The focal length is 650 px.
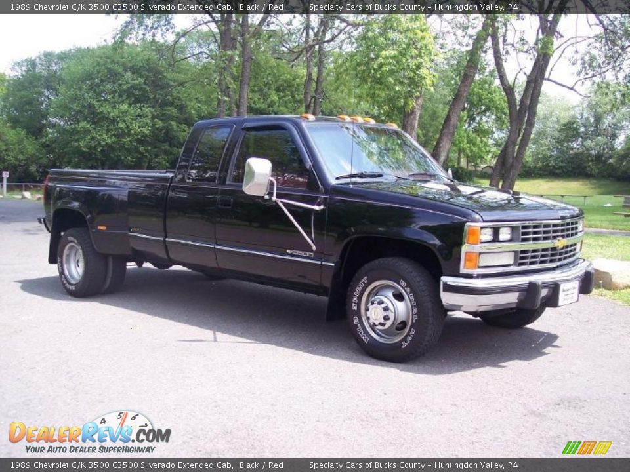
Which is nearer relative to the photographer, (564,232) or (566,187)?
(564,232)

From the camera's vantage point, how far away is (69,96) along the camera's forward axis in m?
41.9

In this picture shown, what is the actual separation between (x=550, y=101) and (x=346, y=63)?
217ft

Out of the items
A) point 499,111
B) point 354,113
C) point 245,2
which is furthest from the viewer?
point 499,111

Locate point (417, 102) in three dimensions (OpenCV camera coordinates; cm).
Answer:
(222, -290, 1412)

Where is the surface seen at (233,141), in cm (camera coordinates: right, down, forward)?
(-81, -95, 651)

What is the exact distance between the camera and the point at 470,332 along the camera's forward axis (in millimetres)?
6422

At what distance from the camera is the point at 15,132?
54.4 meters

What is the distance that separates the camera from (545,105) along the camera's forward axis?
74.4 m

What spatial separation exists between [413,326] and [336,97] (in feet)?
81.7

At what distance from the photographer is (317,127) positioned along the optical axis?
608 cm

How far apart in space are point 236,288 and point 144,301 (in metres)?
1.33

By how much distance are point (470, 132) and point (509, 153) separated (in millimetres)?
39399

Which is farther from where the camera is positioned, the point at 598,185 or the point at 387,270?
the point at 598,185

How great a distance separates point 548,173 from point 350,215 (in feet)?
222

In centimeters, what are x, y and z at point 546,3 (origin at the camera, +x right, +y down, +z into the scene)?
(684, -688, 1923)

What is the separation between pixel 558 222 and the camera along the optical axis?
5.43m

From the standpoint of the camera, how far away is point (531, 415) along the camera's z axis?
4.21 metres

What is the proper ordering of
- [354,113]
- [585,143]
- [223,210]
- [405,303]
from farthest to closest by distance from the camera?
[585,143]
[354,113]
[223,210]
[405,303]

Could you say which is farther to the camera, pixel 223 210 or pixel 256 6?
pixel 256 6

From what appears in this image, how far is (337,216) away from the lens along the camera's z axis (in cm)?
548

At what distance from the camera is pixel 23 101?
2437 inches

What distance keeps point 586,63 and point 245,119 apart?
1692 cm
